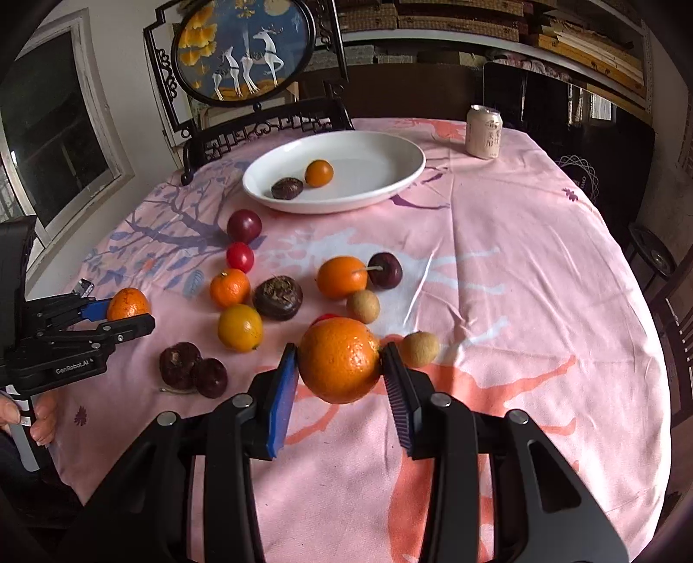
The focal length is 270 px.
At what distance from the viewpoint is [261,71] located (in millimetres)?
408

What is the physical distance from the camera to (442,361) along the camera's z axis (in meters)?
0.172

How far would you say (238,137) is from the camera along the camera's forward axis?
50.9cm

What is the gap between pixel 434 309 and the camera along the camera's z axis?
201 mm

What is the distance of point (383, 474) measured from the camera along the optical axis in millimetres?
125

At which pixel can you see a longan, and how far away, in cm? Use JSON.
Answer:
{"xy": [419, 349], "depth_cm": 16.0}

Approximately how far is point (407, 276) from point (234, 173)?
399mm

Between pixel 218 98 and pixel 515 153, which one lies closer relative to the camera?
pixel 515 153

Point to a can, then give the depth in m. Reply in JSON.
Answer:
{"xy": [484, 131], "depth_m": 0.348}

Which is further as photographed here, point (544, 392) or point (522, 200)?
point (522, 200)

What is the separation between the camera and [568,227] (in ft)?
0.776

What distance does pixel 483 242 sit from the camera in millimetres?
242

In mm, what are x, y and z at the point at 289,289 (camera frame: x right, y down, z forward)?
(-42, 6, 210)

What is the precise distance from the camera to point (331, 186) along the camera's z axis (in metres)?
0.344

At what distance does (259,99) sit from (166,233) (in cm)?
34.5

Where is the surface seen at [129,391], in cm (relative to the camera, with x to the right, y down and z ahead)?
(-19.8, 10.1, 17.3)

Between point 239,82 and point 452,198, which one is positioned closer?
point 452,198

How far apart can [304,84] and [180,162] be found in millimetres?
847

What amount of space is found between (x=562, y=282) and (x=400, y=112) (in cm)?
110.1
